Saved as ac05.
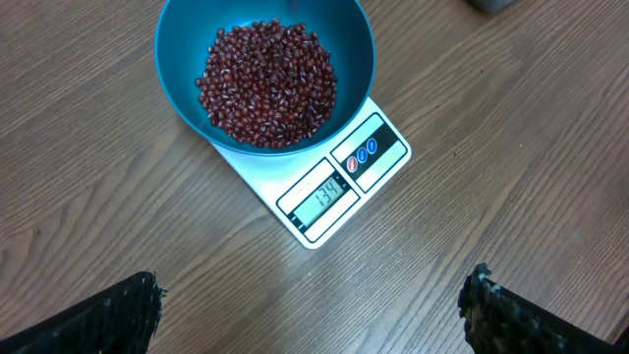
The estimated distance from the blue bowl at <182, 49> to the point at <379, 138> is 7.9 inches.
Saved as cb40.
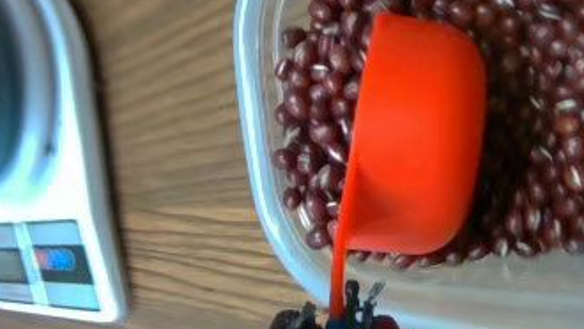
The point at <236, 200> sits 11.1 inches from the camera.
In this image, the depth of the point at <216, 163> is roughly 11.3 inches.
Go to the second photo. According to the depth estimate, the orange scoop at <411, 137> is 4.9 inches from the camera.
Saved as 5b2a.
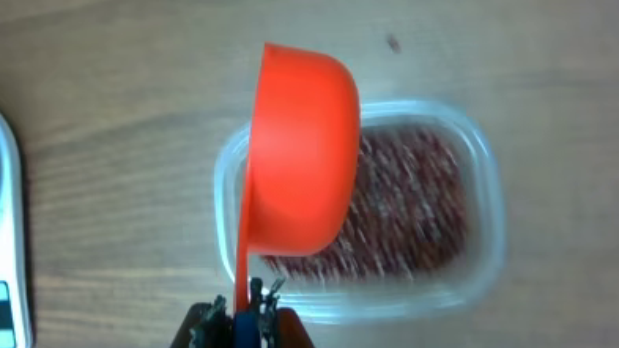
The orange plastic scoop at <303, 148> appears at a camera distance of 4.9 inches.
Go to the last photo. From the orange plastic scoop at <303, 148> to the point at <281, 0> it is 11.0 inches.
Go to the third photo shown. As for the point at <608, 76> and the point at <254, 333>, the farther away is the point at <608, 76>.
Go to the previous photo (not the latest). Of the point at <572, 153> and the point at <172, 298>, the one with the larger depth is the point at <172, 298>.
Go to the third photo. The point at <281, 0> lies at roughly 14.7 inches from the camera.
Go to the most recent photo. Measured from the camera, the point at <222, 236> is 11.7 inches away.
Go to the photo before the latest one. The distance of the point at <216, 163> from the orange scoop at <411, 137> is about 6.9 inches.
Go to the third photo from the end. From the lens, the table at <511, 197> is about 14.2 inches away.
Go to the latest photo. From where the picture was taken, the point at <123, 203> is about 15.1 inches away.
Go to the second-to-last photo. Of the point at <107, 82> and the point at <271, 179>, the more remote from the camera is the point at <107, 82>.
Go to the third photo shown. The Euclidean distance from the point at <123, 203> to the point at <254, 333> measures 13.0 inches.
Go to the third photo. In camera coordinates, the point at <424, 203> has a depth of 12.8 inches.
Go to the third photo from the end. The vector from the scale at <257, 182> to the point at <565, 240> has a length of 13.9 inches.
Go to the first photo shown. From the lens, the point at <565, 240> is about 14.3 inches away.
